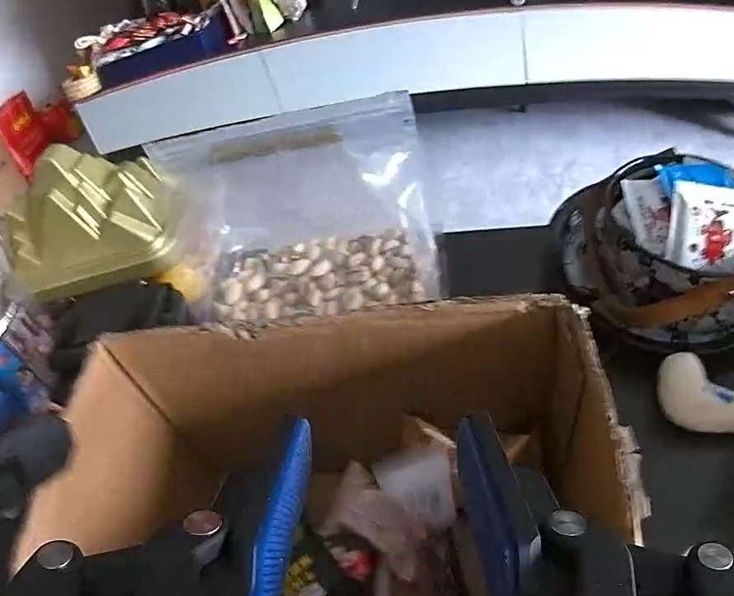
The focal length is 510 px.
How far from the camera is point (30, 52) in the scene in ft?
6.730

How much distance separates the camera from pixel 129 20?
140.6 centimetres

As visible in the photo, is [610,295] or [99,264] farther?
[99,264]

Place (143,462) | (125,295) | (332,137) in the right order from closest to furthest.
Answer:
(143,462) → (332,137) → (125,295)

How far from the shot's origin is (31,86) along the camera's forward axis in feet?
6.913

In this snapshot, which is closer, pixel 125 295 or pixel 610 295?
pixel 610 295

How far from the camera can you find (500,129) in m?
1.298

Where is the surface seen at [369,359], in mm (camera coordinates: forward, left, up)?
(231, -1, -28)

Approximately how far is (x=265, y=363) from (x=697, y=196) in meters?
0.290

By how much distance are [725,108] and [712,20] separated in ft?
1.342

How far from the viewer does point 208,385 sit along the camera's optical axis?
0.845 ft

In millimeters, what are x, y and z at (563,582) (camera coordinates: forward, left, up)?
(67, -30, -45)

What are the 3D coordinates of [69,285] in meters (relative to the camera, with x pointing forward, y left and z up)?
(0.389, 0.259, 0.010)

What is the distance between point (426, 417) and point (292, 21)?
50.51 inches

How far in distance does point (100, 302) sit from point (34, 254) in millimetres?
96

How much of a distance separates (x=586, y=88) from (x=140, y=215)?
1139 millimetres

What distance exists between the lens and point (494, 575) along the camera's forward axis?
3.06 inches

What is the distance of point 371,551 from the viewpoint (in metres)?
0.265

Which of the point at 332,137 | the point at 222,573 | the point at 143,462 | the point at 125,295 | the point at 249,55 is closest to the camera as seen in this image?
the point at 222,573

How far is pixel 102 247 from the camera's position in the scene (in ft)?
1.240

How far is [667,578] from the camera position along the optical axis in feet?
0.211

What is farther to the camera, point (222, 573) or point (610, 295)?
point (610, 295)

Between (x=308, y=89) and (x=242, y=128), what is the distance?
985mm
